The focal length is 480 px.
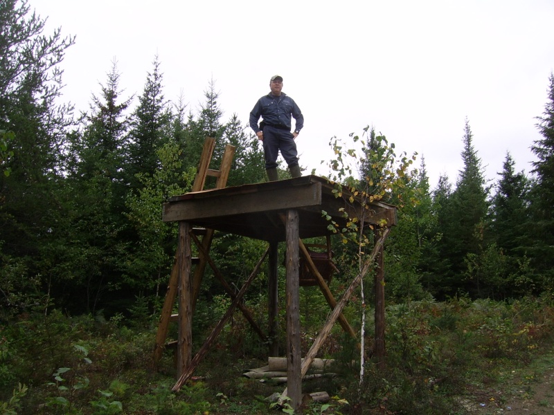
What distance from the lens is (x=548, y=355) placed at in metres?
9.62

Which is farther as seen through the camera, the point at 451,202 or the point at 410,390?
the point at 451,202

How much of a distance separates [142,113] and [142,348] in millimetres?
16375

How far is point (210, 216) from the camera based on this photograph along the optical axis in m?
6.80

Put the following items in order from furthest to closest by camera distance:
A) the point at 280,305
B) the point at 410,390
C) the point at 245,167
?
the point at 245,167 > the point at 280,305 > the point at 410,390

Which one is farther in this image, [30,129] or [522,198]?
[522,198]

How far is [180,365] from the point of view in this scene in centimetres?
672

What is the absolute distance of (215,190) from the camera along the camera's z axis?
658 centimetres

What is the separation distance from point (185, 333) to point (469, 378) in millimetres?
4575

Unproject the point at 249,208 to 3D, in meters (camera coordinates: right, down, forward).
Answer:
(-0.36, 0.01, 6.35)

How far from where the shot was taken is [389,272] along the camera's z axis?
1557 centimetres

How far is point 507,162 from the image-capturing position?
36.5 metres

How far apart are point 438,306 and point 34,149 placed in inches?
537

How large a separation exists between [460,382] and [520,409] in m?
0.97

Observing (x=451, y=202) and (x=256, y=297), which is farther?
(x=451, y=202)

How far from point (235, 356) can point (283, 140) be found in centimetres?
392

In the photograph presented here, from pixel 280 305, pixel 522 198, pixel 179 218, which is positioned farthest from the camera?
pixel 522 198

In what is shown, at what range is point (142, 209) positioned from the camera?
17.3 metres

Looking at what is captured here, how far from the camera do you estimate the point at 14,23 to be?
15.9 metres

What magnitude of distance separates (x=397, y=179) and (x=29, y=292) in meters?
15.1

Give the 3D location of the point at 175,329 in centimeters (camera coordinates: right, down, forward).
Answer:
(-186, 225, 884)

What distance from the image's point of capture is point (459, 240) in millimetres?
32094

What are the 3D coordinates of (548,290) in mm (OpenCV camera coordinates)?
(9283, 2857, 16469)
